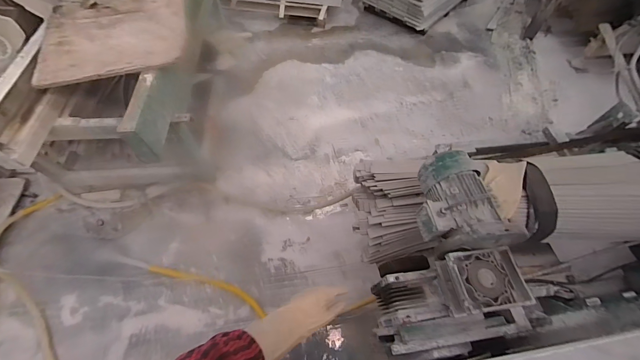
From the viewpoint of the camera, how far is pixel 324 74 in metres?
2.079

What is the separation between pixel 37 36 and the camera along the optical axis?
3.429ft

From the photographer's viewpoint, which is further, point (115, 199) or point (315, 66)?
point (315, 66)

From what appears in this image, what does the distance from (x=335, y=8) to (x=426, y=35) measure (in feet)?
2.901

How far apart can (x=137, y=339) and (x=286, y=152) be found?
3.831 feet

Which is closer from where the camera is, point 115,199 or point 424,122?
point 115,199

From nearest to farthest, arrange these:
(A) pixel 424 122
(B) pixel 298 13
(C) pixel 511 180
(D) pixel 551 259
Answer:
(C) pixel 511 180 < (D) pixel 551 259 < (A) pixel 424 122 < (B) pixel 298 13

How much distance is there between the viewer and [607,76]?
1.866 metres

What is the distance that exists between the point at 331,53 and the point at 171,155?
1518 mm

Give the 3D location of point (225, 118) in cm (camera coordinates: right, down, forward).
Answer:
(-58.1, -38.1, 167.5)

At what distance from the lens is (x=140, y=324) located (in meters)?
1.214

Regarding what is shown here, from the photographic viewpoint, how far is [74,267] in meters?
1.285

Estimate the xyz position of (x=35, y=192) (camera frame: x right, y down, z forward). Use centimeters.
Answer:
(-156.1, 6.7, 148.6)

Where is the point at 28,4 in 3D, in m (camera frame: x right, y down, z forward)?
(-1.216, -0.735, 1.133)

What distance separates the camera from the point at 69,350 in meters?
1.133

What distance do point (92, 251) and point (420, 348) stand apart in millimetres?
1531

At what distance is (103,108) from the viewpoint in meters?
1.461

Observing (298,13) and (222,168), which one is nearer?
(222,168)

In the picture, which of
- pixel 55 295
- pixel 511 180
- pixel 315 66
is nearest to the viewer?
pixel 511 180

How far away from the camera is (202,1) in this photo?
1.596 metres

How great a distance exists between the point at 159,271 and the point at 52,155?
3.003ft

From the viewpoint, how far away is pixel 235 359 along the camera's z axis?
0.369 meters

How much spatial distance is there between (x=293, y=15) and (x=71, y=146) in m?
1.872
